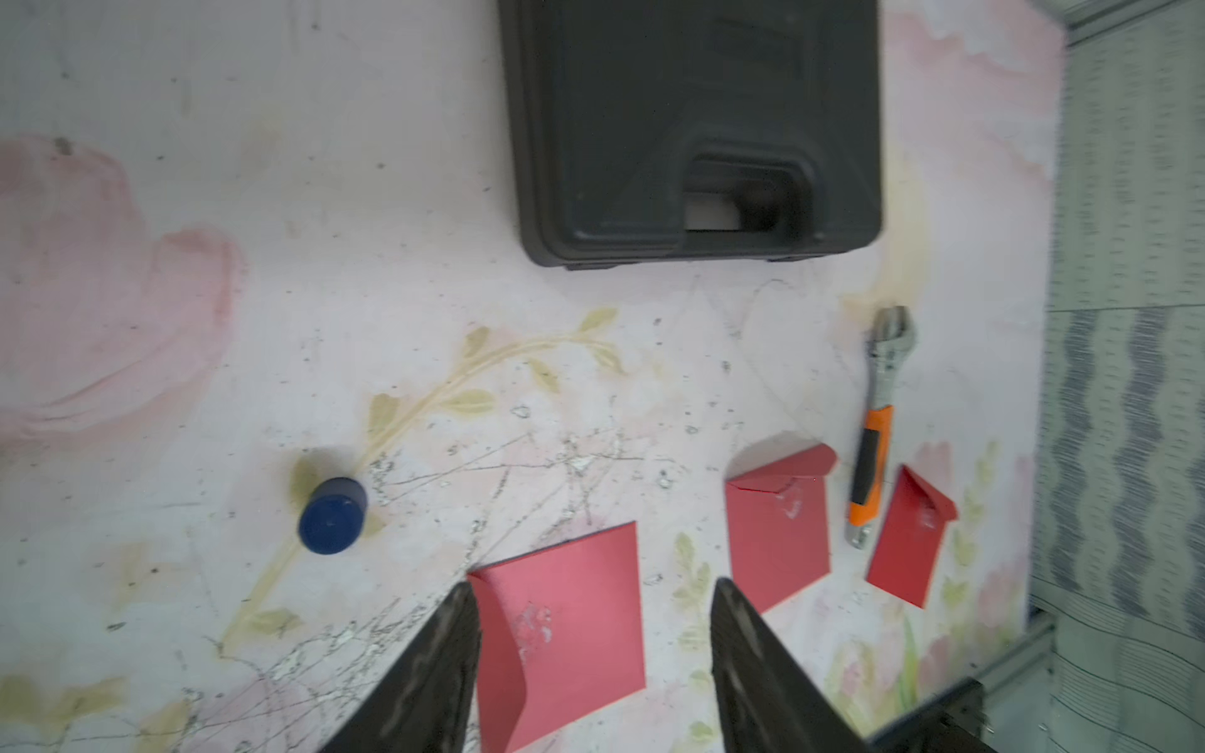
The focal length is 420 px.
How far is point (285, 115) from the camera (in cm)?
18.8
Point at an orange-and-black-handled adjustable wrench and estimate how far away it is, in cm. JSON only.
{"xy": [893, 336], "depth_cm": 37.1}
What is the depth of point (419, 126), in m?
0.211
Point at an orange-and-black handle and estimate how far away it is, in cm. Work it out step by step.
Location: (876, 435)
Edge pixels: (858, 546), (879, 408)
Apparent size = sqrt((879 - 858)^2 + (546 - 408)^2) = 140 px
Actual size: about 11.4 cm
Depth = focal length * actual size / apparent size = 420 * 11.4 / 140 = 34.2 cm
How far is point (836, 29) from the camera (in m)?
0.244
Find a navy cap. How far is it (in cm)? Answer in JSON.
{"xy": [332, 516], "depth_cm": 18.1}
